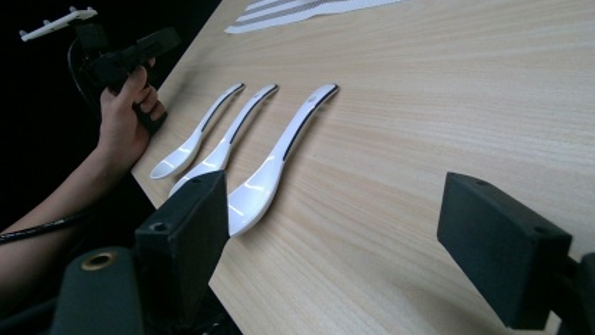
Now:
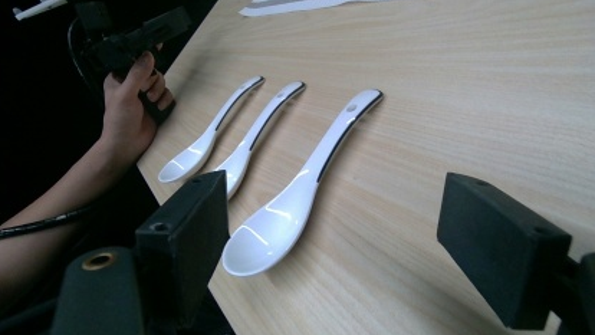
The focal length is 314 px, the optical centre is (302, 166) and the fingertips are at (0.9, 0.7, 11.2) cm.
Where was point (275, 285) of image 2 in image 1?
[249, 250]
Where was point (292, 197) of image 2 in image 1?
[262, 177]
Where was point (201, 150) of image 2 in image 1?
[189, 149]
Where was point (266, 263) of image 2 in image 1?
[239, 228]
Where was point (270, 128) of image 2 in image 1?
[248, 125]
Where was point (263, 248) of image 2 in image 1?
[239, 218]
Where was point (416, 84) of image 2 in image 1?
[364, 76]
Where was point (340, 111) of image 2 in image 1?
[302, 103]
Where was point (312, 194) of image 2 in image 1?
[279, 172]
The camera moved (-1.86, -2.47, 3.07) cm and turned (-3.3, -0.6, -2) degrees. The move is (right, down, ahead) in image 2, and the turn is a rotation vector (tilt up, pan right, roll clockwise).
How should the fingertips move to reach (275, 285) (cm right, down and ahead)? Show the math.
In image 1: (249, 250)
Lens distortion: small
Without the rotation = (249, 250) rotated by (3.3, 0.6, 2) degrees = (251, 229)
Shift in y = 229 - 285 = -56 px
Pixels from centre = 229 - 166 = 63 px
Depth = (focal length * move down - pixels from centre * move ahead) / shift = (314 * (-2.47) - 63 * 3.07) / (-56) = (-775.58 - 193.41) / (-56) = -968.99 / (-56) = 17.3 cm
Right of the camera = (x - centre x) * depth / focal length = (275 - 302) * 17.3 / 314 = -1.5 cm
Down from the camera = (y - centre y) * depth / focal length = (285 - 166) * 17.3 / 314 = 6.6 cm
From the fingertips = (right, down, depth) - fingertips = (-1.5, 6.6, 17.3) - (0.9, 0.7, 11.2) = (-2.4, 5.9, 6.1) cm
If I closed now, would that point be between the fingertips? no
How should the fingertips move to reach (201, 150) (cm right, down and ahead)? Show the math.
In image 1: (189, 149)
Lens distortion: small
Without the rotation = (189, 149) rotated by (3.3, 0.6, 2) degrees = (193, 127)
Shift in y = 127 - 150 = -23 px
Pixels from centre = 127 - 166 = -39 px
Depth = (focal length * move down - pixels from centre * move ahead) / shift = (314 * (-2.47) - (-39) * 3.07) / (-23) = (-775.58 - (-119.73)) / (-23) = -655.85 / (-23) = 28.5 cm
Right of the camera = (x - centre x) * depth / focal length = (201 - 302) * 28.5 / 314 = -9.2 cm
Down from the camera = (y - centre y) * depth / focal length = (150 - 166) * 28.5 / 314 = -1.5 cm
From the fingertips = (right, down, depth) - fingertips = (-9.2, -1.5, 28.5) - (0.9, 0.7, 11.2) = (-10.1, -2.2, 17.3) cm
If I closed now, would that point be between the fingertips? no
